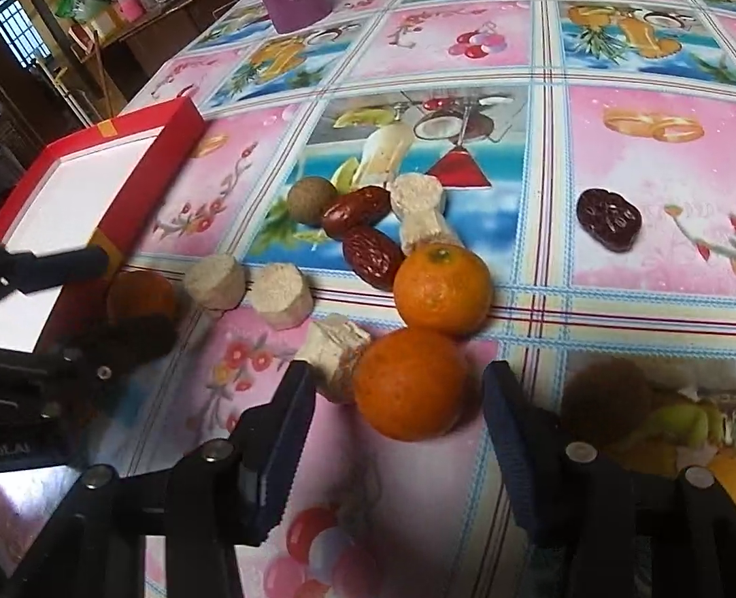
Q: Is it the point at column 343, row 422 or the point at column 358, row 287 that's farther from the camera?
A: The point at column 358, row 287
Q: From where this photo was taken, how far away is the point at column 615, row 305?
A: 121 mm
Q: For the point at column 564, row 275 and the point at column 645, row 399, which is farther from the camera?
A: The point at column 564, row 275
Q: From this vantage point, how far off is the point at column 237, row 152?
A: 246 mm
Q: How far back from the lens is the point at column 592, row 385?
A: 112 mm
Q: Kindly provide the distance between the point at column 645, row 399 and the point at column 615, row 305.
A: 34 mm
